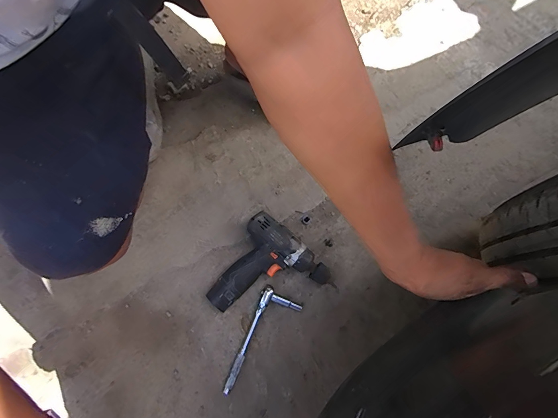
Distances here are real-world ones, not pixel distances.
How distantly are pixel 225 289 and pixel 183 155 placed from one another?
11.94 inches

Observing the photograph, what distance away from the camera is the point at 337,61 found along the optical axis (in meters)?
0.233

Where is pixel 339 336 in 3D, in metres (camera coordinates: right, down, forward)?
(0.114, 0.239, 0.592)

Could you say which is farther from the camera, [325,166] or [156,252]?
[156,252]

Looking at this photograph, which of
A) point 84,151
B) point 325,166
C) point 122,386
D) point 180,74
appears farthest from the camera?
point 122,386

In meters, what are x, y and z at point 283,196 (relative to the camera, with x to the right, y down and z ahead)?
(0.009, -0.026, 0.661)

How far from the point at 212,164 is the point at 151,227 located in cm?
17.4

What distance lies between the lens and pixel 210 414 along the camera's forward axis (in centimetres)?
54.0

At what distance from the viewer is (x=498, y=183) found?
698 mm

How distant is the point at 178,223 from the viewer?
0.622m

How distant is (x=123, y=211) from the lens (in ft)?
1.146

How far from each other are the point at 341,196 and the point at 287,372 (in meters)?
0.407

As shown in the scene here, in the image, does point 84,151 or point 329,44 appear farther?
point 84,151

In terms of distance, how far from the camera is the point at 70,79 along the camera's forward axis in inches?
12.98

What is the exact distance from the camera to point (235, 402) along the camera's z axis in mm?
549

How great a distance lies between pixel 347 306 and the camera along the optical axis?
24.12 inches

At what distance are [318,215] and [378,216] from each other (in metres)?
0.363

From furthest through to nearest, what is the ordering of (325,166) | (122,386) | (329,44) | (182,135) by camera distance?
(182,135)
(122,386)
(325,166)
(329,44)

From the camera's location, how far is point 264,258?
0.589 m

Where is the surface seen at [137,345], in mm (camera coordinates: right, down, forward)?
(-255, 245, 568)

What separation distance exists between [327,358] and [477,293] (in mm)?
342

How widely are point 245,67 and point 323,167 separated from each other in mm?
106

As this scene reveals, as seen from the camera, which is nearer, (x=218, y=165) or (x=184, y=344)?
(x=184, y=344)
